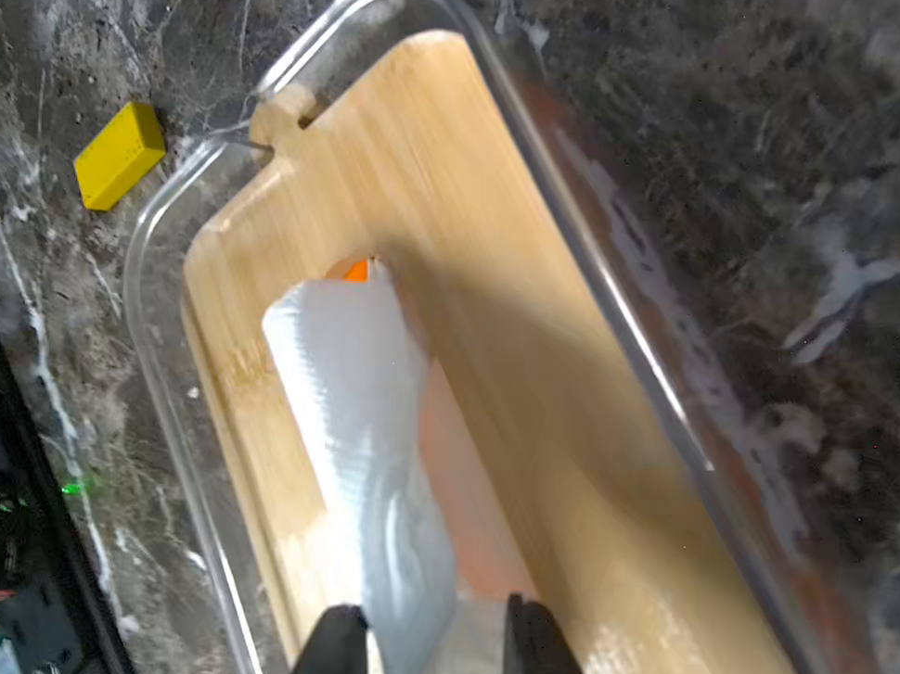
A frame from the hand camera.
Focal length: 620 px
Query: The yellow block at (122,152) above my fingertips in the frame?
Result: Yes.
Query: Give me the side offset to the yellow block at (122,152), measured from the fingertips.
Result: Just about 0.163 m to the left.
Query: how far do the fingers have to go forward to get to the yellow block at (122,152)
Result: 0.255 m.
